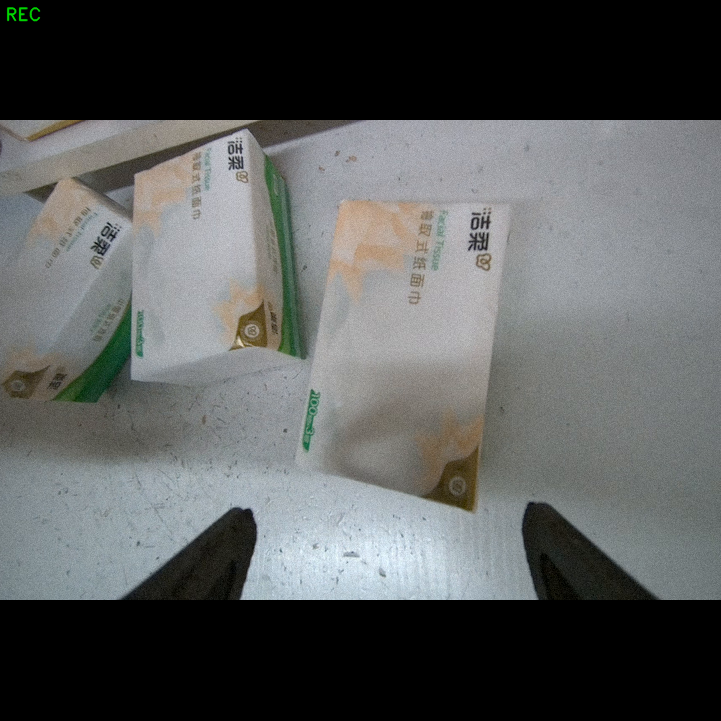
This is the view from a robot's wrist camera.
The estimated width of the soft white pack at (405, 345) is 8.8 centimetres.
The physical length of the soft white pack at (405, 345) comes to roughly 13.5 centimetres.
